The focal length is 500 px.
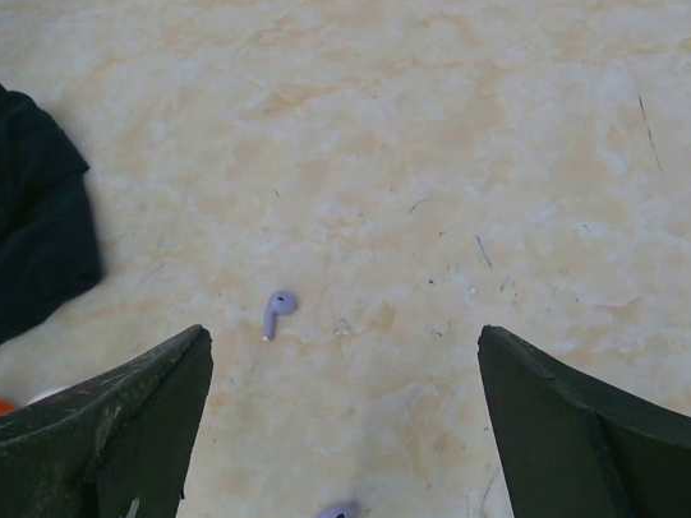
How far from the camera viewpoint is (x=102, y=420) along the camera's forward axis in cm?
8.5

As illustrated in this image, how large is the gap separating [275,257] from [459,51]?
22.4cm

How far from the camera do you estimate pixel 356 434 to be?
27.8 centimetres

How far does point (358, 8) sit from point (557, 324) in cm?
32.8

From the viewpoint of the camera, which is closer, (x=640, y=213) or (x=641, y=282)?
(x=641, y=282)

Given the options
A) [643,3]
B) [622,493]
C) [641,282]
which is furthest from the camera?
[643,3]

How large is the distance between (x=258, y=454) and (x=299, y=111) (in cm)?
25.8

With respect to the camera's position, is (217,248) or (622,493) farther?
(217,248)

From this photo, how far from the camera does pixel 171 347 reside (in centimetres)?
12.3

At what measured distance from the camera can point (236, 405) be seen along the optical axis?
11.77 inches

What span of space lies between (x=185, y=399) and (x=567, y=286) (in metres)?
0.242

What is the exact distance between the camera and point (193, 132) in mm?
413

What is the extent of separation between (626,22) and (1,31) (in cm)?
60.2

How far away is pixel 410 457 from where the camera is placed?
267mm

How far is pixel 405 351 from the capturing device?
29.5 centimetres

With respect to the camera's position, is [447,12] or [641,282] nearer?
[641,282]

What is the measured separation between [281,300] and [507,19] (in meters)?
0.297

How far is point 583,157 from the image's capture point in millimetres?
334

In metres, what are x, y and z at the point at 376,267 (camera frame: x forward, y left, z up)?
(0.324, -0.020, -0.005)

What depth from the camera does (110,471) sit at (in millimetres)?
87

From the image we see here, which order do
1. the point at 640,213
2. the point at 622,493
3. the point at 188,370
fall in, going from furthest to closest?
the point at 640,213 → the point at 188,370 → the point at 622,493

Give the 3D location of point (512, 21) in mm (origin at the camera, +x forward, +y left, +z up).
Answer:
(407, -137, 195)

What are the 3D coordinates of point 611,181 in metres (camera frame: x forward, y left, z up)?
(0.322, -0.174, 0.051)
